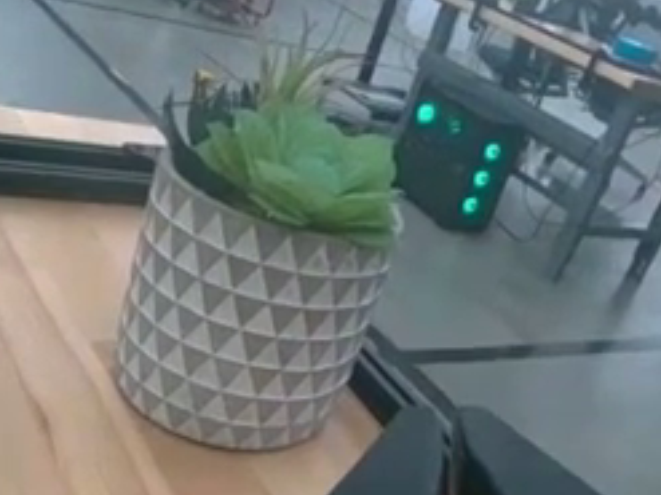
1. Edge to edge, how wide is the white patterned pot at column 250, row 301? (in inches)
Approx. 5 inches
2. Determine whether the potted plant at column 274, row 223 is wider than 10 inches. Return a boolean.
False
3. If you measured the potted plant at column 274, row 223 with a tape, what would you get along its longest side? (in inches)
Approx. 8 inches
